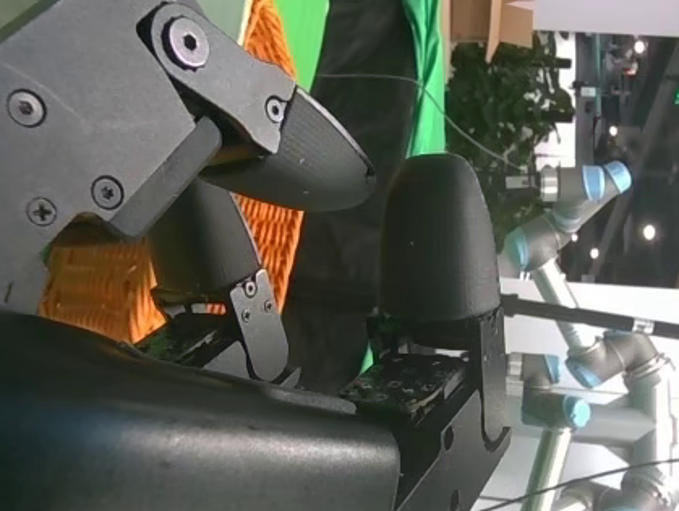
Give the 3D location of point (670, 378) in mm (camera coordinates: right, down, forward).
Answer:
(890, 331, 1594)

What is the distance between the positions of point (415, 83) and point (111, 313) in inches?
36.82

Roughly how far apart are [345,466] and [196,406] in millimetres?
23

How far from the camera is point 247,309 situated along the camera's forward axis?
0.154 m

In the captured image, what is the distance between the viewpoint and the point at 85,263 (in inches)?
13.75

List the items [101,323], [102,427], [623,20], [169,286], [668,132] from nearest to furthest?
1. [102,427]
2. [169,286]
3. [101,323]
4. [623,20]
5. [668,132]

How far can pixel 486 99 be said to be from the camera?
4097 millimetres

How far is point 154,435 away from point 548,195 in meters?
1.322

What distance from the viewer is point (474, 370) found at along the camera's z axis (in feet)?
0.408

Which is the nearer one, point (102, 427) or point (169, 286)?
point (102, 427)

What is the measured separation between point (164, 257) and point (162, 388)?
0.086 meters

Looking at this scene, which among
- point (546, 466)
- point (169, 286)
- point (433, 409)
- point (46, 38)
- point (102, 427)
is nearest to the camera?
point (102, 427)

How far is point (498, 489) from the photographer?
1769mm

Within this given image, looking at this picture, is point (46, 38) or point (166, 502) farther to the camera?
point (46, 38)

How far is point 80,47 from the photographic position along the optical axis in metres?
0.089

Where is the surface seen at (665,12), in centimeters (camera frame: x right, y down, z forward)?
(131.4, -98.6, 244.9)

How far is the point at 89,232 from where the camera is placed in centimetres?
9.7

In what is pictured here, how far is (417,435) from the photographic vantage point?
0.111 metres

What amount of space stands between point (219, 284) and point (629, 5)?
276.3 centimetres

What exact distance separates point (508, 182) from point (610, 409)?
0.728 metres

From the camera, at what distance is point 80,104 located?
89 millimetres

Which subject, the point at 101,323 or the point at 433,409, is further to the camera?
the point at 101,323

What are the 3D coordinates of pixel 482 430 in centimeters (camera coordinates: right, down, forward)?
(3.0, 3.6, 12.7)
